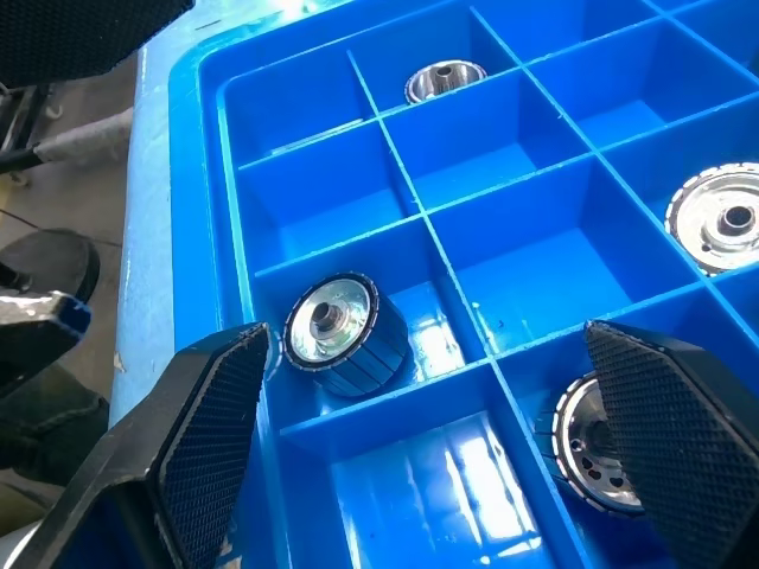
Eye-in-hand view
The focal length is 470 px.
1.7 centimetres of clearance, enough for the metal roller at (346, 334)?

No.

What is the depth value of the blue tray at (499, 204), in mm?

146 millimetres.

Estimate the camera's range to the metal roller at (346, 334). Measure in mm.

135 millimetres.

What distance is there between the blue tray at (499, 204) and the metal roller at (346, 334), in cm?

6.2 centimetres.

